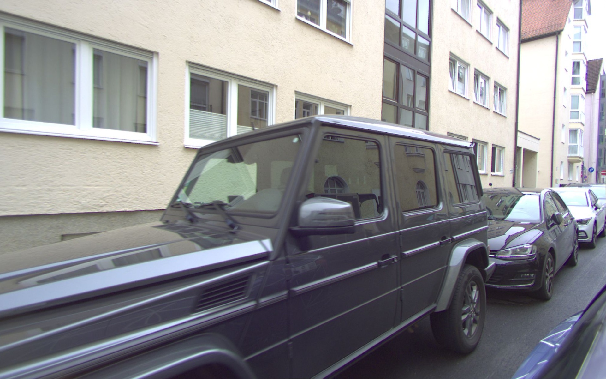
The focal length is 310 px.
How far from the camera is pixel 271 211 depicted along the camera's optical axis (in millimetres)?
3176

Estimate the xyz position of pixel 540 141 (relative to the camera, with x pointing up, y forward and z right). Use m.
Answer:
(2.57, 19.14, 14.76)

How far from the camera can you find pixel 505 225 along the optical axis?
4561 mm

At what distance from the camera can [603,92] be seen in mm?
36877

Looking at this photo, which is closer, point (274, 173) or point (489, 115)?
point (274, 173)

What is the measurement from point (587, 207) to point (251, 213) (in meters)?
8.87

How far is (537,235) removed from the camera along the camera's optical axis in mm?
4054

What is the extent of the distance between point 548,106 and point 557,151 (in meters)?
3.31

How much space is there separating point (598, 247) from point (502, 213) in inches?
147

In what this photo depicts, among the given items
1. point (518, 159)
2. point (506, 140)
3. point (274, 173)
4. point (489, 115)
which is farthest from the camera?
point (518, 159)

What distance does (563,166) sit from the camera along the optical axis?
23.9 metres

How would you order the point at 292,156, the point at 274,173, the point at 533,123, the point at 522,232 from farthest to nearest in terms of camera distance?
the point at 533,123
the point at 522,232
the point at 292,156
the point at 274,173

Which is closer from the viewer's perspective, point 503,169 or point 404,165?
point 404,165

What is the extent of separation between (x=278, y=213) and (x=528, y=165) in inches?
879

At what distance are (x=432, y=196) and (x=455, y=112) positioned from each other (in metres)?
10.1

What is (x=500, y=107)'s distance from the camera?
15.3 metres

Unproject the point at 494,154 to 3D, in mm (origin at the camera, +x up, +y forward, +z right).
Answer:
(1397, 14384, 8975)

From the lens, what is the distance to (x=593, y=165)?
35.6 m

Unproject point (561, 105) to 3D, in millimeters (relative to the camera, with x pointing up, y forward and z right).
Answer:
(5687, 22985, 19217)

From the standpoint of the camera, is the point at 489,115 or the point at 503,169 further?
the point at 503,169

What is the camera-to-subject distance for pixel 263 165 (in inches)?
129

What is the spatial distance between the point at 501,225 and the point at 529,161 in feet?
63.0

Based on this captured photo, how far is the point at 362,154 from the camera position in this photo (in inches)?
93.0
